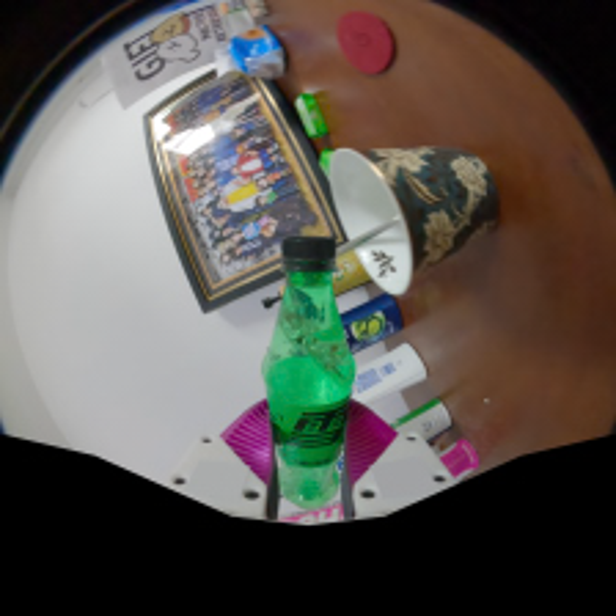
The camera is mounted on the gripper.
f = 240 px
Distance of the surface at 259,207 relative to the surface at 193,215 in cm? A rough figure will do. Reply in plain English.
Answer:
That's roughly 16 cm.
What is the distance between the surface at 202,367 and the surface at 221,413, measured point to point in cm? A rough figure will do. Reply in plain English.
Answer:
Just about 15 cm.
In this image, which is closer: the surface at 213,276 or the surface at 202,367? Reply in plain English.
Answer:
That's the surface at 213,276.
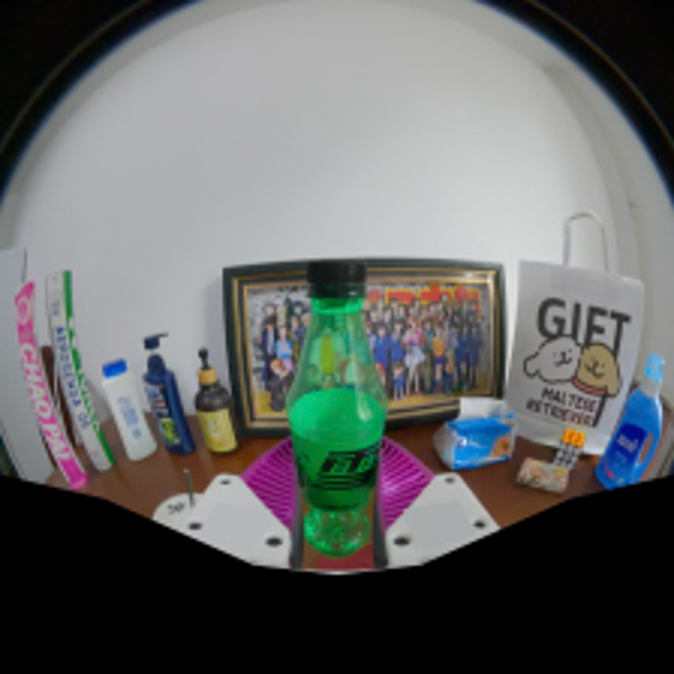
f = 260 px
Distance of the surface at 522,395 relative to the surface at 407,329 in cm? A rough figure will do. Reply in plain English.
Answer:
That's roughly 28 cm.
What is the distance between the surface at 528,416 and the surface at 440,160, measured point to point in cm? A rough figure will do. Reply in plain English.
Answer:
Just about 63 cm.
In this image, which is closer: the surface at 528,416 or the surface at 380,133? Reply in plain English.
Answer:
That's the surface at 528,416.
